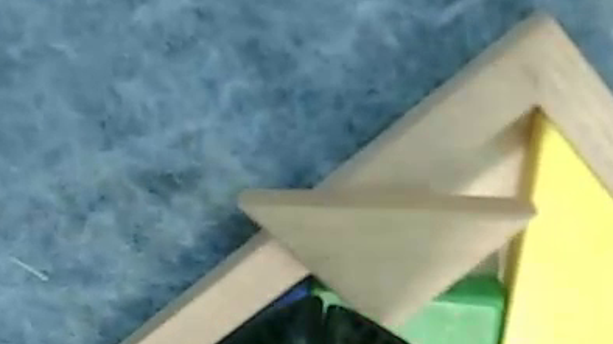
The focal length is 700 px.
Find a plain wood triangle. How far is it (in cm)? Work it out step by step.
Pixel: (388, 249)
Opposite edges: (382, 321), (386, 192)
Size in the image = √((386 - 382)² + (321 - 192)²) = 129 px
Real size ≈ 2.2 cm
Distance = focal length · real size / size in the image = 700 · 2.2 / 129 = 11.9 cm
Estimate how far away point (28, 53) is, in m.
0.121
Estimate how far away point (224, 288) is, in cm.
13.2
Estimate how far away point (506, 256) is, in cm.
12.9
